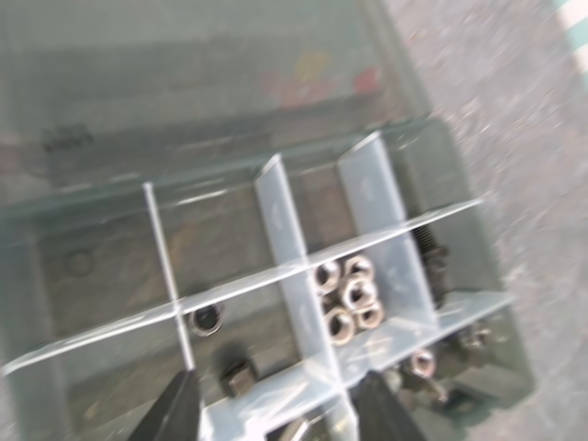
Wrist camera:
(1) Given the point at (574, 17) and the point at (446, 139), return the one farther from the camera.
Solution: Between the point at (574, 17) and the point at (446, 139), the greater distance from the camera belongs to the point at (574, 17).
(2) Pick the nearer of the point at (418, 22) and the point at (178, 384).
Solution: Between the point at (418, 22) and the point at (178, 384), the lens is nearest to the point at (178, 384).
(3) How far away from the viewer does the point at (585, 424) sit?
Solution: The camera is separated from the point at (585, 424) by 33.2 cm.
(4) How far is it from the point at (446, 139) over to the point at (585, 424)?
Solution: A straight line from the point at (446, 139) to the point at (585, 424) would be 28.6 cm long.
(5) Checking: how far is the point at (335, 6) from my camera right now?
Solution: The depth of the point at (335, 6) is 29.7 cm.
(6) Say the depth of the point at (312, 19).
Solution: The range from the camera to the point at (312, 19) is 28.6 cm.
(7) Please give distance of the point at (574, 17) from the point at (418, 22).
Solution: Straight-line distance, the point at (574, 17) to the point at (418, 22): 28.6 cm.
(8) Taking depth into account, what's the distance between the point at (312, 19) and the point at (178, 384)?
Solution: The direct distance between the point at (312, 19) and the point at (178, 384) works out to 28.9 cm.
